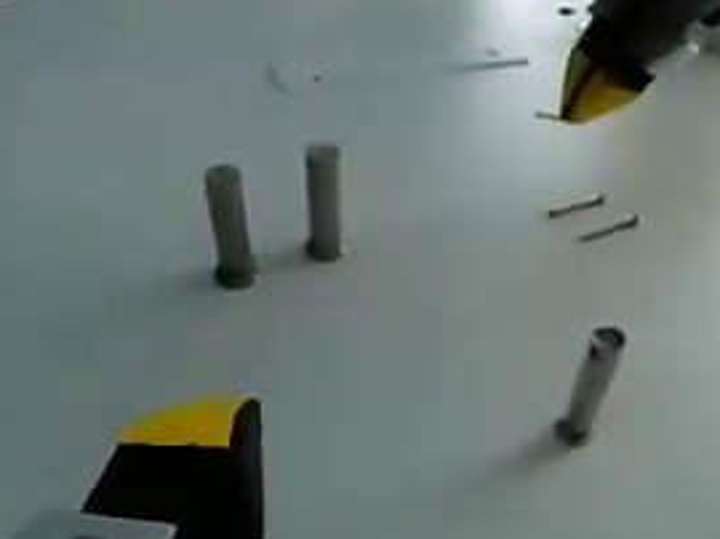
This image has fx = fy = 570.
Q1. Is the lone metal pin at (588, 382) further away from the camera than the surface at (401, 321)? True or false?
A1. false

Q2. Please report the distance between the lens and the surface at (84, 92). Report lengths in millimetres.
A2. about 501 mm

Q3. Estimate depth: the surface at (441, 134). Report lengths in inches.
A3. about 17.7 in

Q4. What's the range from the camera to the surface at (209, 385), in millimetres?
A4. about 262 mm

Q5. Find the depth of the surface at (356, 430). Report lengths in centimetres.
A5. about 24.5 cm

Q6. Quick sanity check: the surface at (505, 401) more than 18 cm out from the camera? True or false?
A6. true

